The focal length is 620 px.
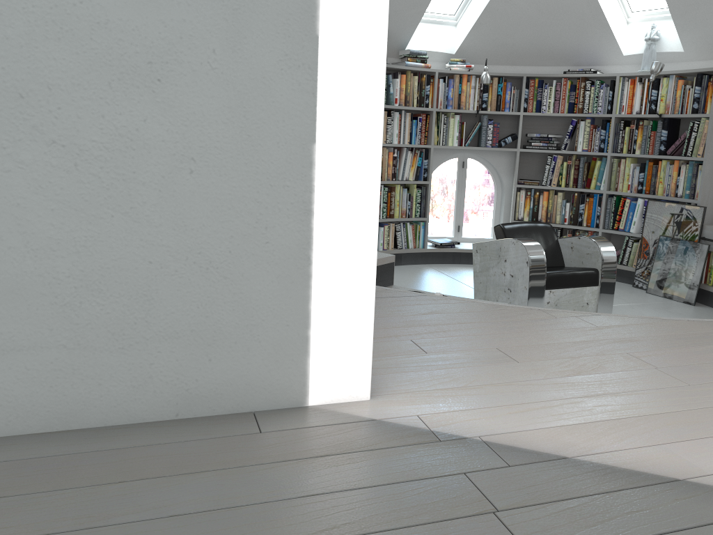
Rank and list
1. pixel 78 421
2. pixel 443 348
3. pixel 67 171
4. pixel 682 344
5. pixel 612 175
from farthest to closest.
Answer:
pixel 612 175 → pixel 682 344 → pixel 443 348 → pixel 78 421 → pixel 67 171

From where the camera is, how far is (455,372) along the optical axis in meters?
1.76

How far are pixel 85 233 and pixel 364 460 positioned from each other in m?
0.74

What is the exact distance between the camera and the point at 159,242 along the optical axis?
133 cm

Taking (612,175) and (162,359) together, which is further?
(612,175)

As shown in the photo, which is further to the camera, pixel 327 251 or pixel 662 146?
pixel 662 146

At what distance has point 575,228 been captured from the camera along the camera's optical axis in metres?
6.47

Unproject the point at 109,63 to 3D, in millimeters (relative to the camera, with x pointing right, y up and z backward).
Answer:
(-494, 372, -1234)

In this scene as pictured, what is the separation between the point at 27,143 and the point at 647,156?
587 cm

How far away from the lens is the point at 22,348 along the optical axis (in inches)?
50.5

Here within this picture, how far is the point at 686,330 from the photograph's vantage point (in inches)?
89.2

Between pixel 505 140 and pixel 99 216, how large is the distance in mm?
5838

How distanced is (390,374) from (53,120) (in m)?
1.05

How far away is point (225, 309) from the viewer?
140 cm

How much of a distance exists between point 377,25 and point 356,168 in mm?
322

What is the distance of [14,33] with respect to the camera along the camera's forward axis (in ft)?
3.85

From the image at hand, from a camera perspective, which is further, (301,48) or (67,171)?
(301,48)

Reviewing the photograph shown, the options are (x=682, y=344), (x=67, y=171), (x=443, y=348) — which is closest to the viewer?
(x=67, y=171)

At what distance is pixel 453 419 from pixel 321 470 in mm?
392

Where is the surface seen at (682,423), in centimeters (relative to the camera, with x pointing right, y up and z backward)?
(79, -42, -149)

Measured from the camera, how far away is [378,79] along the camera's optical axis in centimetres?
141

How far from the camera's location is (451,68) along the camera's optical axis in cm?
644

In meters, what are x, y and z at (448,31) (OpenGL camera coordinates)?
(0.97, 2.30, -6.54)
